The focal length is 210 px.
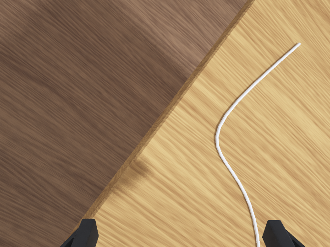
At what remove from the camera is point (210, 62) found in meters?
0.223

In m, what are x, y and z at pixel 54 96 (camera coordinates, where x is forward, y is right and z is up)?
(0.965, -0.507, 0.123)

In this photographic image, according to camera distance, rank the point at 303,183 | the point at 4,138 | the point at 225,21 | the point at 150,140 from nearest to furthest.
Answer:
1. the point at 150,140
2. the point at 303,183
3. the point at 4,138
4. the point at 225,21

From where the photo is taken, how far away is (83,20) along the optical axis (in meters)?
1.022

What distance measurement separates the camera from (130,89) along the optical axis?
107.9cm

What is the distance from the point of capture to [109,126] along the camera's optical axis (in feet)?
3.403

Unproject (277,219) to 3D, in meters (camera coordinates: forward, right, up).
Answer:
(0.242, 0.130, -0.111)

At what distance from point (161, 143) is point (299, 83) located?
0.195m

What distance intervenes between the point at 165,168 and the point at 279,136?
145 mm

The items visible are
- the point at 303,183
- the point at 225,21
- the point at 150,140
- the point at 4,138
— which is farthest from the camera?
the point at 225,21

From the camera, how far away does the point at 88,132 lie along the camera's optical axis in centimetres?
100.5

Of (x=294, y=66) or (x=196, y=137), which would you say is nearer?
(x=196, y=137)

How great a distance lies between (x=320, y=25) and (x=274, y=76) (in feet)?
0.363

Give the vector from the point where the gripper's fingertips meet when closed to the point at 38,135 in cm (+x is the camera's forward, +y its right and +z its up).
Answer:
(81.1, -57.4, 0.9)

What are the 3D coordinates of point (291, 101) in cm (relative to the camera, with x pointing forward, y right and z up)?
(25.7, 15.5, 2.7)

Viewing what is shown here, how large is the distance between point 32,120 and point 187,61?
2.760 ft

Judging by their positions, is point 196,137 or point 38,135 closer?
point 196,137

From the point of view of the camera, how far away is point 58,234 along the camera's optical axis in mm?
945

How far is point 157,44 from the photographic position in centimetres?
114.0

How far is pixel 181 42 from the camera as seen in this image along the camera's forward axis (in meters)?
1.185

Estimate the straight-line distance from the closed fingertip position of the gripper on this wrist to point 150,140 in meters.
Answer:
0.088

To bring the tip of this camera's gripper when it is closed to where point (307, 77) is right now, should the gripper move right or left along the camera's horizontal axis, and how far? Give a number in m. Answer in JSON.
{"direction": "right", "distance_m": 0.173}

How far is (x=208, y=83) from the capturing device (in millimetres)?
221

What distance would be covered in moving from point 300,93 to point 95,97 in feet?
3.016

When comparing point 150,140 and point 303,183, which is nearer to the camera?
point 150,140

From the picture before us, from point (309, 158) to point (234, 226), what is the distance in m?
0.131
